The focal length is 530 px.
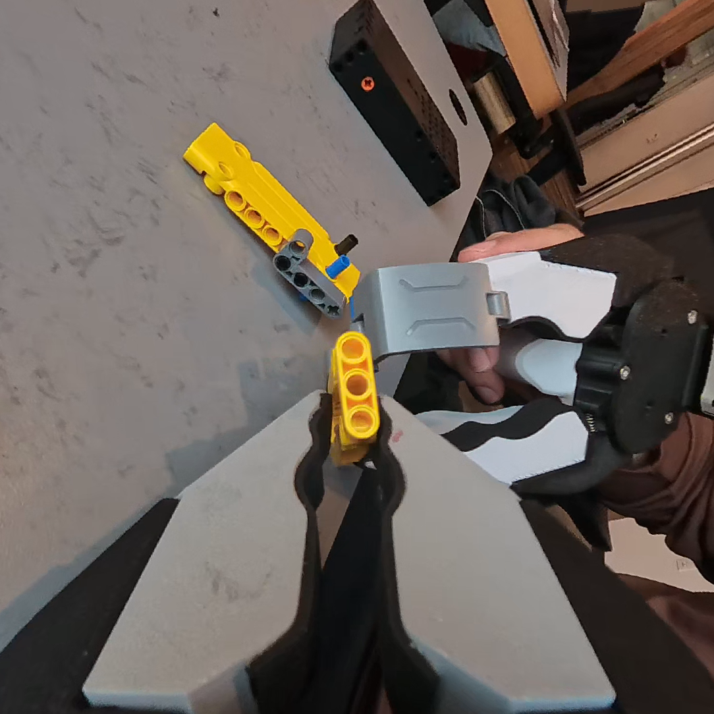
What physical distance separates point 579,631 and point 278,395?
5.02 inches

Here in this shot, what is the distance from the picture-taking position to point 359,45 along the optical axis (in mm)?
314

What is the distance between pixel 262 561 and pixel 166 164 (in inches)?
5.65

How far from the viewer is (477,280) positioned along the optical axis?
15.5cm

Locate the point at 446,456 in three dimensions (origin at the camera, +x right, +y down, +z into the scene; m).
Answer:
(0.018, 0.021, 0.104)

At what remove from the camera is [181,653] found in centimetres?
6.3

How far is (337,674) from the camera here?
10.63 inches

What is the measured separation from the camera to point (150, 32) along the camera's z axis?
0.202m

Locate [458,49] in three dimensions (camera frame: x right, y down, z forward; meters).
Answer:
(0.123, -0.360, 0.727)

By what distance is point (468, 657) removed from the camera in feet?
0.204

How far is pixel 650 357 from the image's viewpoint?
22.0 centimetres

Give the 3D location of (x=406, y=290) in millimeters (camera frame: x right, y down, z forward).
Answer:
(13, -16, 149)

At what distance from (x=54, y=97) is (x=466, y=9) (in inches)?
26.80

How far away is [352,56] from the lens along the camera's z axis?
319mm

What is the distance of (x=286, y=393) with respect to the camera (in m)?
0.181

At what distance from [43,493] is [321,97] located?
0.255 meters
